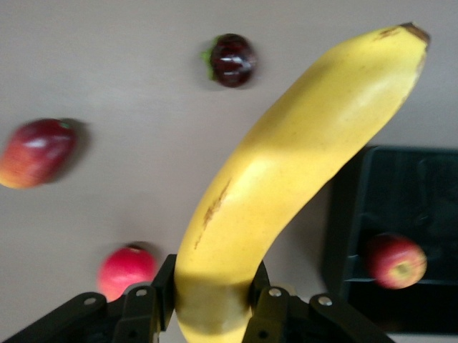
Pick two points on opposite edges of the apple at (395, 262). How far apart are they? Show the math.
Real size ≈ 7.4 cm
Endpoints: (395, 234), (395, 289)
Size in pixels = 289 - 234 = 55 px
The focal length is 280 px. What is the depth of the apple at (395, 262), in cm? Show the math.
Depth = focal length · real size / size in pixels = 280 · 7.4 / 55 = 37.7 cm
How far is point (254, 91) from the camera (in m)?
0.374
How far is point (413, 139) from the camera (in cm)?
39.4
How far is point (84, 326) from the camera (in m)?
0.099
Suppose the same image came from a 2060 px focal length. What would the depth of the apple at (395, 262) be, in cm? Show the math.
Depth = focal length · real size / size in pixels = 2060 · 7.4 / 55 = 277.2 cm
